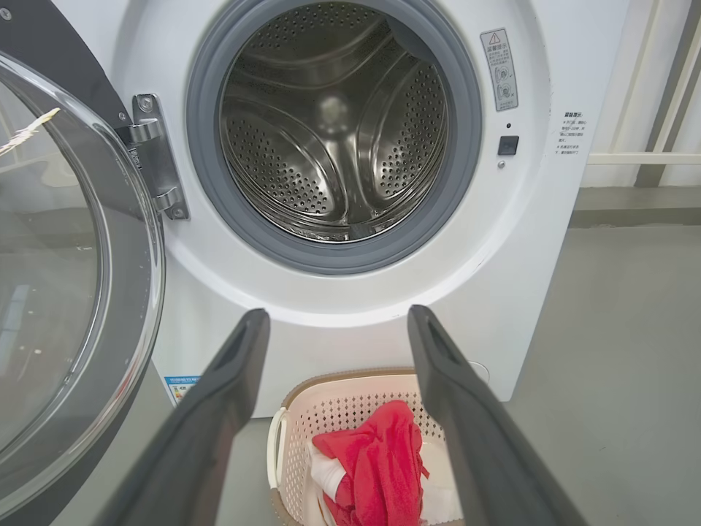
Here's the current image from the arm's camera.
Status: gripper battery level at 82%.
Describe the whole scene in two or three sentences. A white front-loading washing machine stands with its round door open to the left, showing an empty metal drum. On the grey floor in front of it is a light-coloured basket holding some cloth. Two dark gripper fingers reach in from the bottom of the view.
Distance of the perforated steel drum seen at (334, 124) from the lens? That's 76.7 centimeters.
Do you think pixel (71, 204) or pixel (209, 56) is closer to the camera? Pixel (71, 204) is in front.
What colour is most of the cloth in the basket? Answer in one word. Red
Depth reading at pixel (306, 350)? Depth: 54.5 centimeters.
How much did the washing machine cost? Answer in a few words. Can't tell from the photo.
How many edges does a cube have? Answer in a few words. Twelve edges.
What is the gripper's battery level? The gripper's battery level is 82%.
